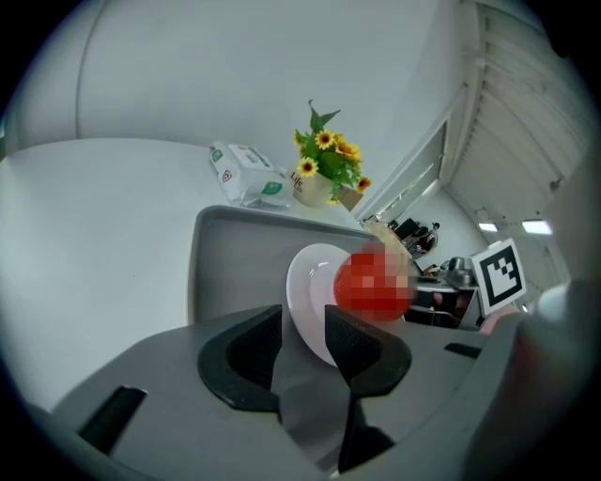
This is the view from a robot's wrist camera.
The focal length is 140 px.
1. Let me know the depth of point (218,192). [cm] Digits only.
20.1
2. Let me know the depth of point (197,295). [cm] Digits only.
8.4
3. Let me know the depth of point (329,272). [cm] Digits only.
17.4
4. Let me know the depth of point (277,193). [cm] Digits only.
22.1
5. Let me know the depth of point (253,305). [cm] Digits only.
10.6
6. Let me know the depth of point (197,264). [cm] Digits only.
9.5
